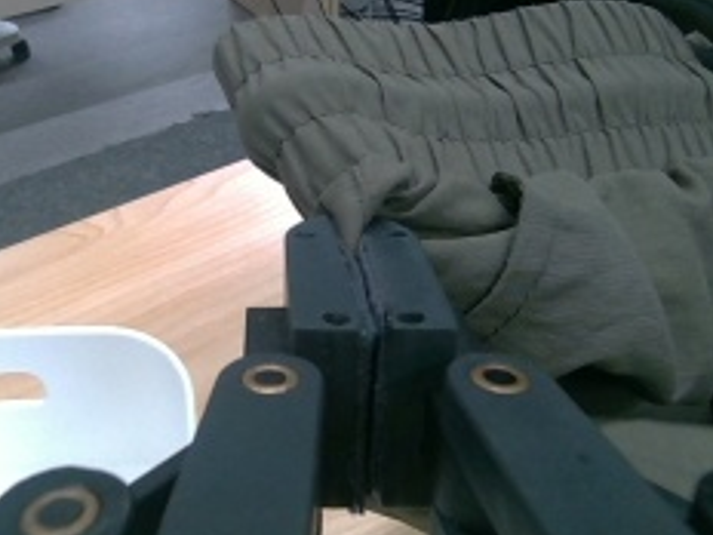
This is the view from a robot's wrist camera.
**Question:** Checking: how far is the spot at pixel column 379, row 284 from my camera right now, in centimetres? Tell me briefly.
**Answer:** 8.9 cm, roughly.

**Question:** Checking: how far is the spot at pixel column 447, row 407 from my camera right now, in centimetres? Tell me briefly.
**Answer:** 7.3 cm, roughly.

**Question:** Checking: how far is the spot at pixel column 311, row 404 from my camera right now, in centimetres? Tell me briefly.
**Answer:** 6.7 cm, roughly.

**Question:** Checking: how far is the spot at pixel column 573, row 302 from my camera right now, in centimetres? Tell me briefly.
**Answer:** 12.3 cm, roughly.

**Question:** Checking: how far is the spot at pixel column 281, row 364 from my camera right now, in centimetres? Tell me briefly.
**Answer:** 7.4 cm, roughly.

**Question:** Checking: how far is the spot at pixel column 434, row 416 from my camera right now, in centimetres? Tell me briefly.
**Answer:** 7.9 cm, roughly.

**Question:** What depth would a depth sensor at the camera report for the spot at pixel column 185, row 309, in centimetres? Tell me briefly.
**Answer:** About 37.0 cm.

